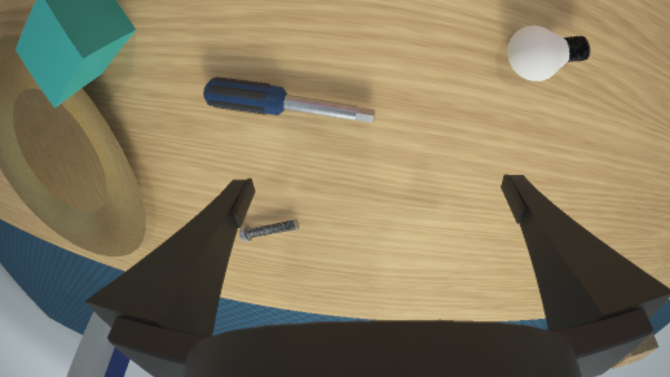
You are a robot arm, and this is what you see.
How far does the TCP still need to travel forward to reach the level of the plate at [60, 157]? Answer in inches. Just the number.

3.7

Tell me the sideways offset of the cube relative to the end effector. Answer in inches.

5.9 to the left

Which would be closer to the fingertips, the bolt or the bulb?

bulb

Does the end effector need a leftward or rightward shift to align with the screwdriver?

left

